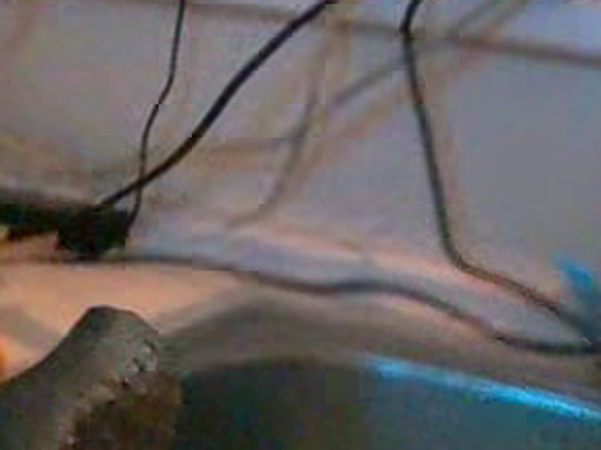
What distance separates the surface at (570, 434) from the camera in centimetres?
49 cm

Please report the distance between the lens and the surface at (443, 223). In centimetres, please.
60 cm

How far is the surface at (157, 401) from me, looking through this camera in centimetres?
9 cm

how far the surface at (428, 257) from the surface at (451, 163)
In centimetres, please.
7 cm

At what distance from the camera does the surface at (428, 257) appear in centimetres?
62 cm

